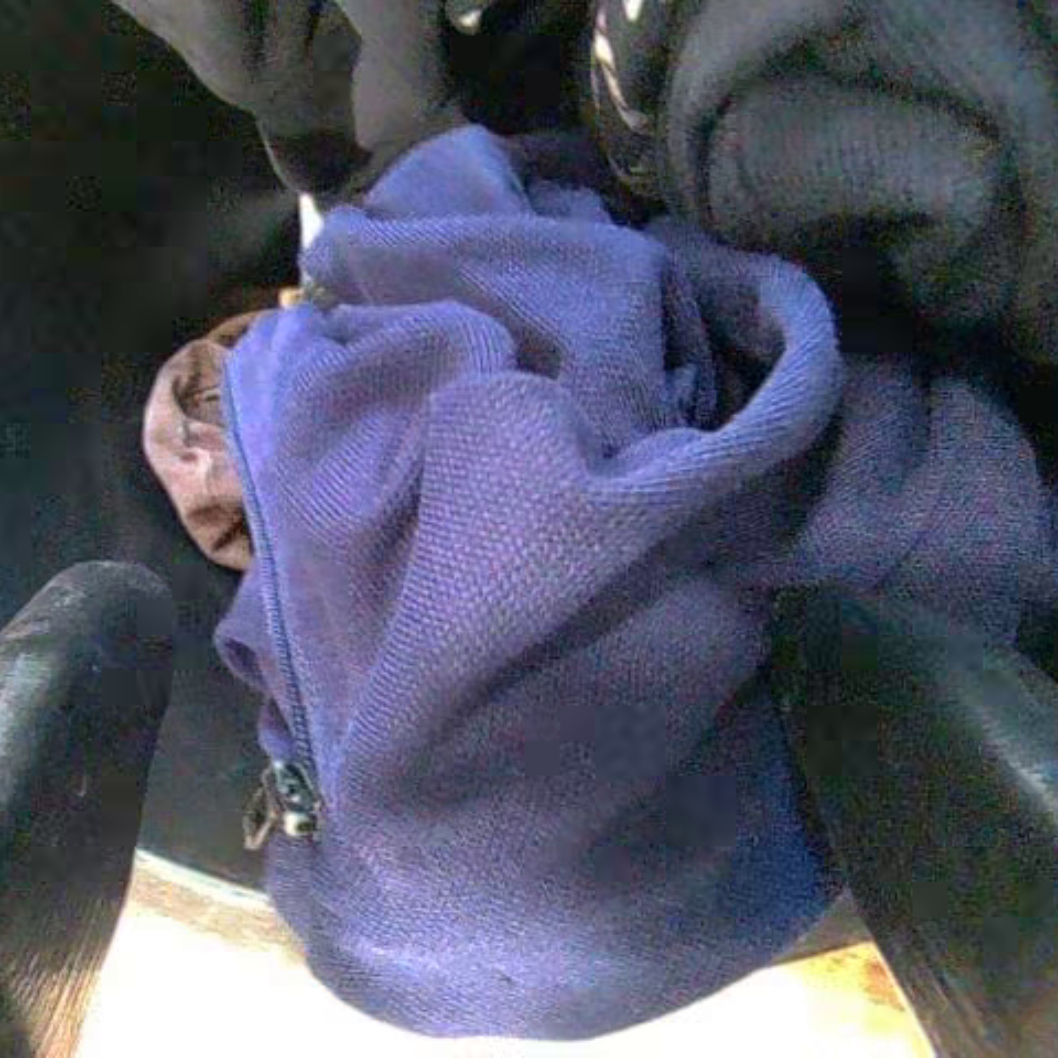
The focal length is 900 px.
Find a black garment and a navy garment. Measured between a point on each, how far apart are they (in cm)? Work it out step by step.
Black garment: pixel (821, 131), depth ≈ 8.8 cm
Navy garment: pixel (543, 468), depth ≈ 8.0 cm
Offset in the image plane ≈ 4.4 cm
Depth offset = 8.8 - 8.0 = 0.8 cm
Distance = √(offset in the image plane² + depth offset²) = √(4.4² + 0.8²) = 4.5 cm
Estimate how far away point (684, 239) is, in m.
0.119
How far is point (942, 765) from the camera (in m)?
0.071
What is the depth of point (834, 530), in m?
0.101
